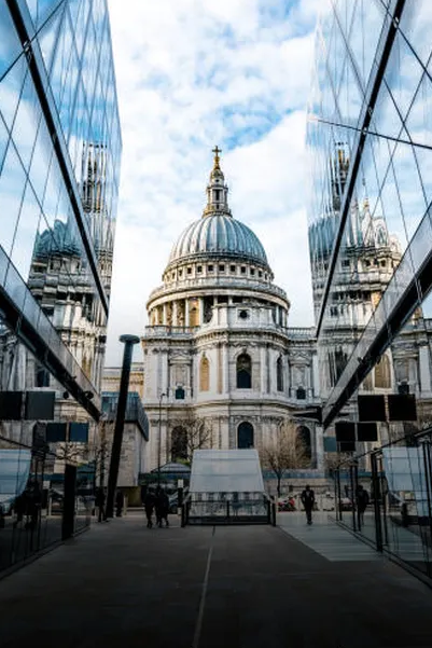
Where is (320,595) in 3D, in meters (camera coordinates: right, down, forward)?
(1.58, 4.10, 9.36)

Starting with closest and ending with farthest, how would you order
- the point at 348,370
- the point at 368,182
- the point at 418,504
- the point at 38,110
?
the point at 418,504 → the point at 38,110 → the point at 368,182 → the point at 348,370

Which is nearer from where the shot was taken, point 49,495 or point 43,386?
point 49,495

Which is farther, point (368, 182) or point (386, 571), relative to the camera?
point (368, 182)

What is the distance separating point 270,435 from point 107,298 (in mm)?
48828

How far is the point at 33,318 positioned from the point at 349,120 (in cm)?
1187

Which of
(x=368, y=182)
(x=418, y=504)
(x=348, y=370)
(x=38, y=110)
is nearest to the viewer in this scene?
(x=418, y=504)

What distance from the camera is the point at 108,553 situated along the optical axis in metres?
15.5

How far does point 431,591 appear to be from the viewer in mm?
9665

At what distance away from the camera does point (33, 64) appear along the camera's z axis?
1430 cm

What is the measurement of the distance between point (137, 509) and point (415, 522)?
34.5 metres

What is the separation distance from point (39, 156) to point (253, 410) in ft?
217

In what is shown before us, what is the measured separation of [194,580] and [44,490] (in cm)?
650

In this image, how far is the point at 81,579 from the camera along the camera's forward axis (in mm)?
11217

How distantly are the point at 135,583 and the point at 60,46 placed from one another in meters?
14.1

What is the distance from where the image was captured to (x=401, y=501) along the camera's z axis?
12.8 metres

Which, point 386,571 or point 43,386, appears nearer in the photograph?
point 386,571

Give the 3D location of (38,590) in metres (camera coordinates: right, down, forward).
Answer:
(-2.89, 4.33, 10.10)

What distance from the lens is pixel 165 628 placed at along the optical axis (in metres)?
7.32

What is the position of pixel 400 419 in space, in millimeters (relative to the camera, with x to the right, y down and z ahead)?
(4266, 2217, 14293)

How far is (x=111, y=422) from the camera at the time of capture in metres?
48.1

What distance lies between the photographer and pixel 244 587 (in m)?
10.2

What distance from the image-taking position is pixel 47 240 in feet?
61.1
